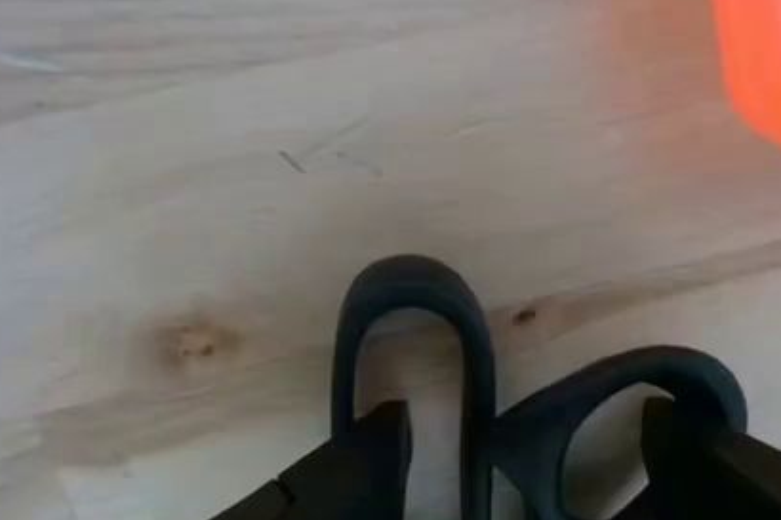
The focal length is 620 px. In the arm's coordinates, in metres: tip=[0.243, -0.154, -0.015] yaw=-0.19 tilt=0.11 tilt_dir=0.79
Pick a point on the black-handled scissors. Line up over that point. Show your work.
Black-handled scissors: at (479, 437)
Going straight down, the gripper lands at: (521, 416)
Error right in the image ≈ -0.008 m
Error up in the image ≈ -0.002 m
Image right, in the arm's axes = (cos(yaw), sin(yaw)) = (cos(-0.19), sin(-0.19)) = (0.982, -0.189)
Image up, in the arm's axes = (-sin(yaw), cos(yaw)) = (0.189, 0.982)
Move = error right × image right + error up × image up = -0.008 × (0.982, -0.189) + (-0.002) × (0.189, 0.982) = (-0.008, 0.000) m
Target = tip + move = (0.243, -0.154) + (-0.008, 0.000) = (0.235, -0.154) m
Length of the move = √((-0.008)² + 0.000²) = 0.008 m
Already lined up (within 0.02 m)? 0.008 < 0.02, so yes
